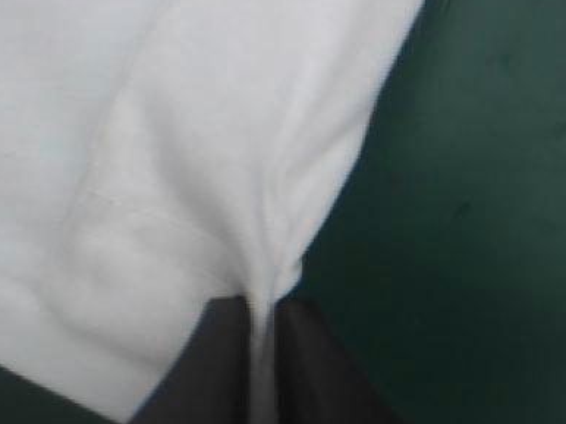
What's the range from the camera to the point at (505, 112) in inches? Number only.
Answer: 7.2
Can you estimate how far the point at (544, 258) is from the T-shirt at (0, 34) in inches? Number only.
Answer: 6.1
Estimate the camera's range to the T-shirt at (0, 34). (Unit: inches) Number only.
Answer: 7.7
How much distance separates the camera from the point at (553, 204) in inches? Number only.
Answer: 7.1
